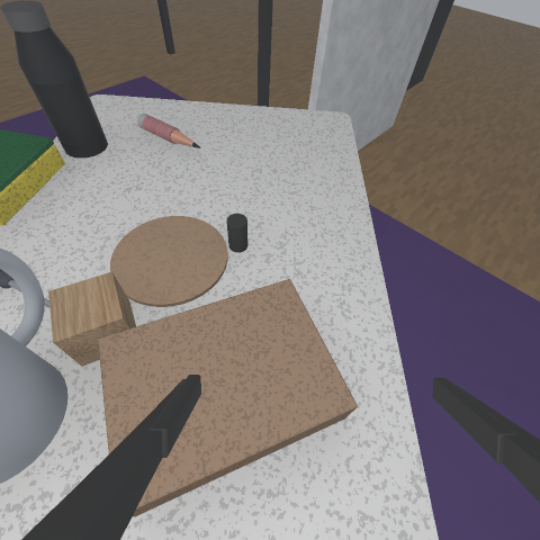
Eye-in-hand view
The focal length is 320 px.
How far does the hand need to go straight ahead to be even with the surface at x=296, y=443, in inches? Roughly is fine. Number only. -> 2
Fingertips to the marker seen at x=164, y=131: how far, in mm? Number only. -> 333
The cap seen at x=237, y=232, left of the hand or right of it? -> left
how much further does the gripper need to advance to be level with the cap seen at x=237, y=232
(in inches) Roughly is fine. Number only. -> 5
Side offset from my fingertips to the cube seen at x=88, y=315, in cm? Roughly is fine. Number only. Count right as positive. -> -13
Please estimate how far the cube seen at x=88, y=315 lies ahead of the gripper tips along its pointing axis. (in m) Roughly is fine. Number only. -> 0.05
